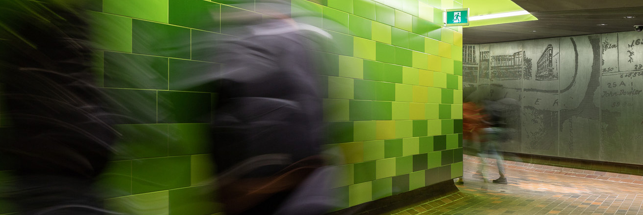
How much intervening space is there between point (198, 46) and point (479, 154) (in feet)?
20.8

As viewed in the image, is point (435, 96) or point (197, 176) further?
point (435, 96)

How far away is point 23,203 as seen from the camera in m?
2.08

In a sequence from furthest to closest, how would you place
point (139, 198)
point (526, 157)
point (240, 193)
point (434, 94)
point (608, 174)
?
point (526, 157), point (608, 174), point (434, 94), point (139, 198), point (240, 193)

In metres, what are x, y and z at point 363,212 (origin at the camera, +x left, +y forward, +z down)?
(-0.44, 5.12, 1.07)

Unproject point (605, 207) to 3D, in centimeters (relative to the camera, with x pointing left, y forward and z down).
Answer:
(-368, 617, 129)

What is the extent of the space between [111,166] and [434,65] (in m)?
4.47

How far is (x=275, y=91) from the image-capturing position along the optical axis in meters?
2.05

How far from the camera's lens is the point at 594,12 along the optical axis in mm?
7965

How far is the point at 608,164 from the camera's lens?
1017cm

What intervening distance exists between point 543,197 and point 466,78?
6.28 m

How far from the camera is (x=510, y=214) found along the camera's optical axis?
225 inches

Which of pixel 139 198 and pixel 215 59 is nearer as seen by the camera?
pixel 215 59

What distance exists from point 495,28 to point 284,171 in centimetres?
892

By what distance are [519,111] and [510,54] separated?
1.40 metres

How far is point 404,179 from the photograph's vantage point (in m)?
5.81

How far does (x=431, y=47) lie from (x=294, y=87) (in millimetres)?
4648

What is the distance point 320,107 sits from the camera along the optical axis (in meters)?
2.23

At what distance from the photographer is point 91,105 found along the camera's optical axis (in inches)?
104

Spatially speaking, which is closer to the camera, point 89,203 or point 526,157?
point 89,203

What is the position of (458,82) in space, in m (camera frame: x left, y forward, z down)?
(-1.96, 7.10, -0.35)

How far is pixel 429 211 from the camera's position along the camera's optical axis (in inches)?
232

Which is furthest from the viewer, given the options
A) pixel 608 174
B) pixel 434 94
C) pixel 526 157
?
pixel 526 157
